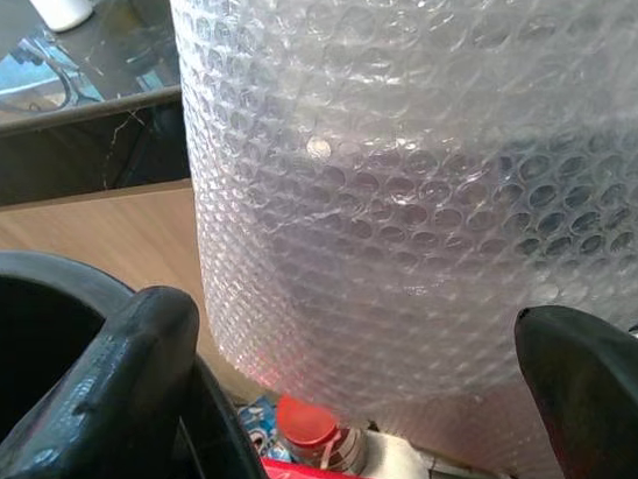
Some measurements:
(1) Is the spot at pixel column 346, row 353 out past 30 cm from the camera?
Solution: No.
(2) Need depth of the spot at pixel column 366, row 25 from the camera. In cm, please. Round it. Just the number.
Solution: 10
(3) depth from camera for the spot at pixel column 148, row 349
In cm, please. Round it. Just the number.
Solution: 7
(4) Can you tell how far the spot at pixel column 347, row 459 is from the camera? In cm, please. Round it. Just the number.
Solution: 79
